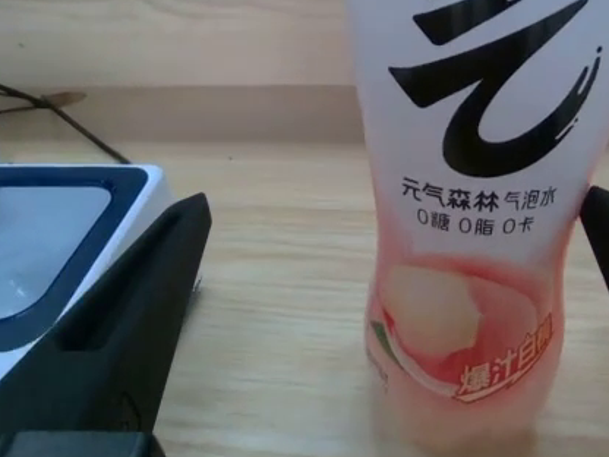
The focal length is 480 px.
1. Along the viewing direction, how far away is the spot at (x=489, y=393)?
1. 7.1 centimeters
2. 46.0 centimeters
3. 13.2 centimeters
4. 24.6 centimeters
3. 13.2 centimeters
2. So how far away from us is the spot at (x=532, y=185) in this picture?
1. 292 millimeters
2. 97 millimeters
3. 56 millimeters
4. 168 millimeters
2. 97 millimeters
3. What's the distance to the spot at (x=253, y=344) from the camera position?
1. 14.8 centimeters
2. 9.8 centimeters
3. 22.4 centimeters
3. 22.4 centimeters
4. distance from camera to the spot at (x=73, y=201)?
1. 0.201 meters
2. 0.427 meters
1. 0.201 meters
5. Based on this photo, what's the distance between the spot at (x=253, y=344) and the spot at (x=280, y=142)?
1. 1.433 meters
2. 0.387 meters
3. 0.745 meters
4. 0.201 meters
4. 0.201 meters
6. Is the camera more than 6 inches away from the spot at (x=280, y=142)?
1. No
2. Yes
2. Yes
